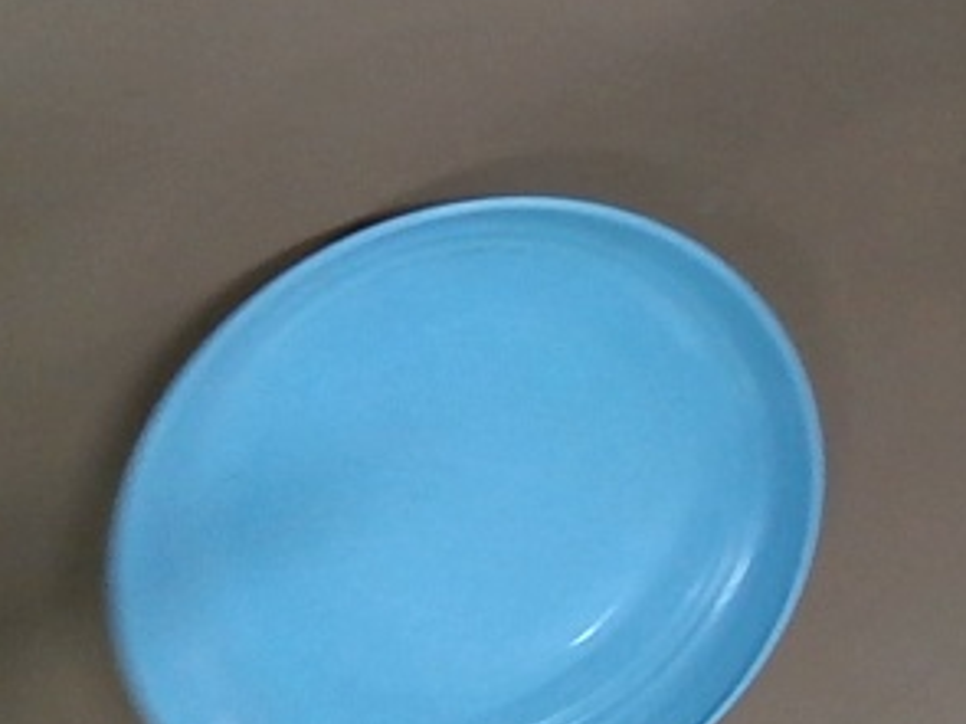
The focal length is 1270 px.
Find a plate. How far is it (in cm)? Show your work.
Position in the image: (469, 509)
Opposite edges: (141, 712), (786, 343)
Apparent span = sqrt((786 - 141)^2 + (712 - 343)^2) = 743 px
Real span ≈ 20.2 cm
Distance from the camera = focal length * real span / apparent span = 1270 * 20.2 / 743 = 34.5 cm
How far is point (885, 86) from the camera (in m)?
0.382
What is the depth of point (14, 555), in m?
0.328
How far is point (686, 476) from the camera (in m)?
0.385
